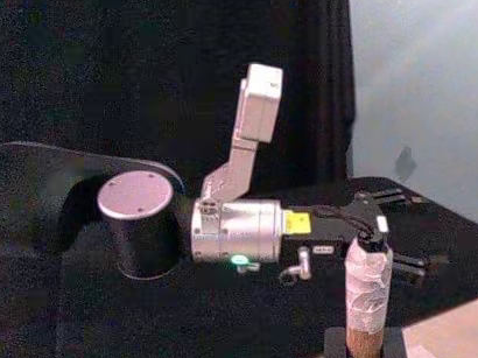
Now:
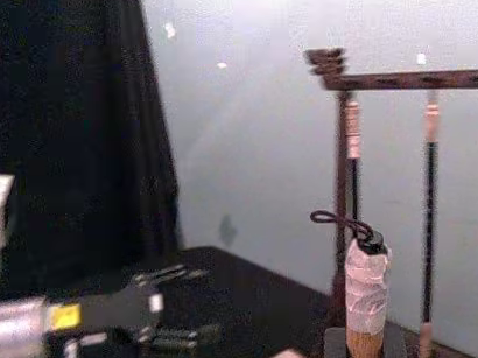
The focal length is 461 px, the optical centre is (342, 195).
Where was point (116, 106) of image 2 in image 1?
[306, 27]
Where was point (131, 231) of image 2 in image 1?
[306, 154]
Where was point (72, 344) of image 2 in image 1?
[305, 251]
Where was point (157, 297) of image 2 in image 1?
[382, 219]
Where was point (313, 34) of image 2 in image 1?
out of view
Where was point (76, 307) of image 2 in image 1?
[306, 215]
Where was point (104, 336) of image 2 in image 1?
[331, 249]
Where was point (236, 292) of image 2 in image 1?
[418, 227]
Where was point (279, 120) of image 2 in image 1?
out of view
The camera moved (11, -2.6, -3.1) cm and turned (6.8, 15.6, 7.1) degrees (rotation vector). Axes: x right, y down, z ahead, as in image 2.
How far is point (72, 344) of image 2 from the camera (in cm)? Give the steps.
Match in image 1: (305, 251)
Lens distortion: small
With the camera's turn undone = (305, 251) rotated by (-6.8, -15.6, -7.1) degrees = (182, 326)
Disparity in x = 182 - 72 = 110 px
Pixels from centre = 182 - 342 = -160 px
Depth = (focal length * move right - pixels from centre * move ahead) / disparity = (461 * 11 - (-160) * (-3.1)) / 110 = (5071 - 496) / 110 = 4575 / 110 = 41.6 cm
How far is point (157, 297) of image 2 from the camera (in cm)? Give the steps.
Match in image 1: (382, 219)
Lens distortion: small
With the camera's turn undone = (382, 219) rotated by (-6.8, -15.6, -7.1) degrees = (262, 278)
Disparity in x = 262 - 157 = 105 px
Pixels from centre = 262 - 342 = -80 px
Depth = (focal length * move right - pixels from centre * move ahead) / disparity = (461 * 11 - (-80) * (-3.1)) / 105 = (5071 - 248) / 105 = 4823 / 105 = 45.9 cm
